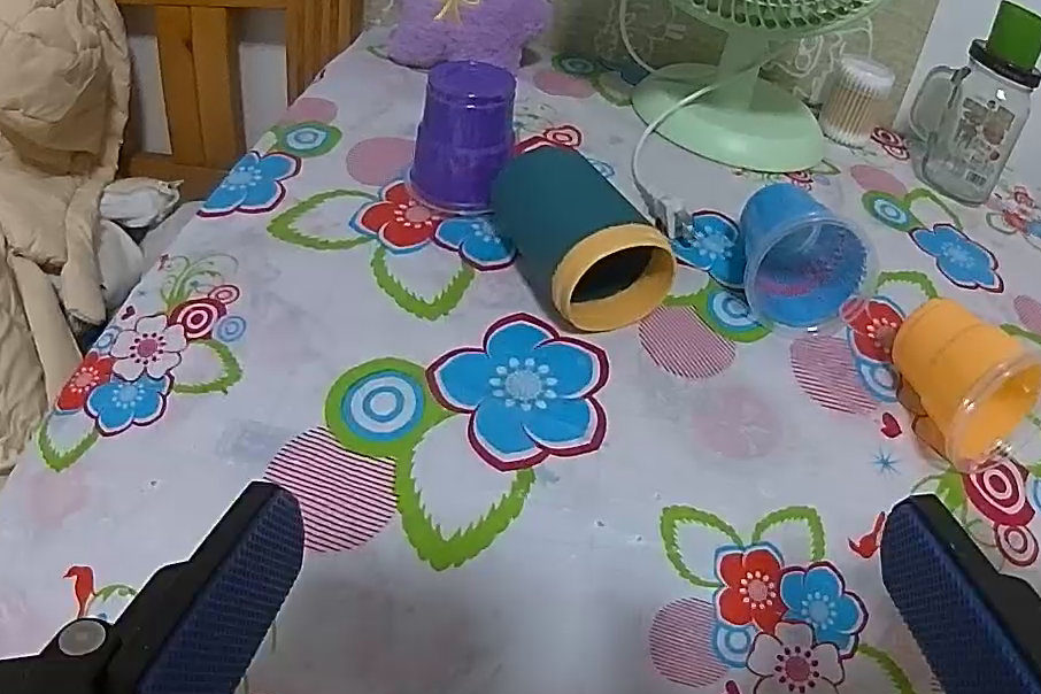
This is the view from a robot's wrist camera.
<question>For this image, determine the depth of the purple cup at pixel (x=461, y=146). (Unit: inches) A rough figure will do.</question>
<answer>About 16 inches</answer>
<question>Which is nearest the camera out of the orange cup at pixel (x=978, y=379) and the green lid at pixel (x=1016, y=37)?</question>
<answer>The orange cup</answer>
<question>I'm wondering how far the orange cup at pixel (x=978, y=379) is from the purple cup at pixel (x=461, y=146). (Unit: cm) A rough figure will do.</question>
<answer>About 31 centimetres</answer>
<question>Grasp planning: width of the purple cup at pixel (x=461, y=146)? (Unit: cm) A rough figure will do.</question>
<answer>About 6 centimetres</answer>
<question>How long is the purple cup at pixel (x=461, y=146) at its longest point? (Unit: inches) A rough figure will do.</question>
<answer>About 4 inches</answer>
